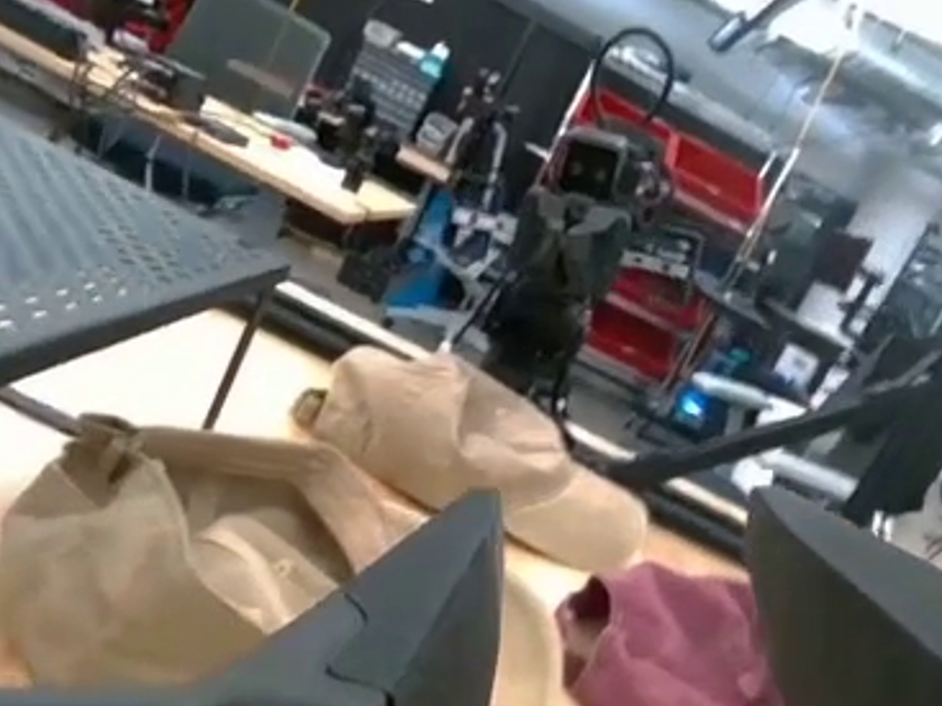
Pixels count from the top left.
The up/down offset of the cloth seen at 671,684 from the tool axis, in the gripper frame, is 246 millimeters down.
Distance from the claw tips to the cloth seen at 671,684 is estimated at 366 millimeters.
